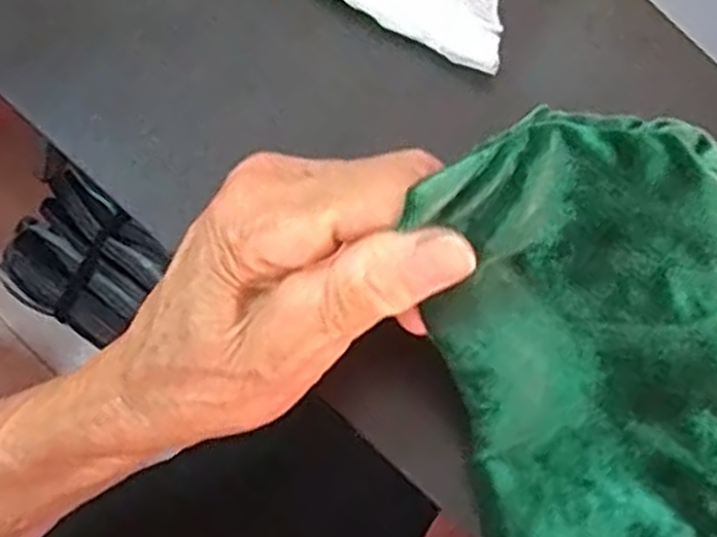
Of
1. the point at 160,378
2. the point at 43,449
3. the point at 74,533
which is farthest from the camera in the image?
the point at 74,533

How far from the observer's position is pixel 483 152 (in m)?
0.206

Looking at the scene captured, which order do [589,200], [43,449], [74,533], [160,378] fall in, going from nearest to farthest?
[589,200] → [160,378] → [43,449] → [74,533]

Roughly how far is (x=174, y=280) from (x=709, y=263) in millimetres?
141

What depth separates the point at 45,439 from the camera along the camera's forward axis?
10.27 inches

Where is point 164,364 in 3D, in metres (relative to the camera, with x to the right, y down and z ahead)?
(-0.053, 0.026, 0.231)

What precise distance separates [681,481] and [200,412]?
15.0cm

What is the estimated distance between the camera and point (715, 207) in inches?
7.55

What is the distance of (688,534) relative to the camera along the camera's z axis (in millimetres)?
271

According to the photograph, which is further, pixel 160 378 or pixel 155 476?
pixel 155 476

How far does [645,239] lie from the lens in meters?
0.208

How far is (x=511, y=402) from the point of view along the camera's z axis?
26.2 centimetres

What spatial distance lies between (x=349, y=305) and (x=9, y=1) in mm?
239

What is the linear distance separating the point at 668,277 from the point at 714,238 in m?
0.019

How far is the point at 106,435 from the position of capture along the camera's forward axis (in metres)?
0.251

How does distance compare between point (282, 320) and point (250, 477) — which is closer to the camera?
point (282, 320)

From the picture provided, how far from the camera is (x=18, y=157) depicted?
114.3cm

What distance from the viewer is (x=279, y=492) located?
527 mm

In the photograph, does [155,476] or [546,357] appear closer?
[546,357]

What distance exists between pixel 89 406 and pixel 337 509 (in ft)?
1.022

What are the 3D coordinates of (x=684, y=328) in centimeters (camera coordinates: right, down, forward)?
(8.8, 1.6, 22.0)

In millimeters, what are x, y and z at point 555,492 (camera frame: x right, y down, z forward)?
(66, 74, 278)
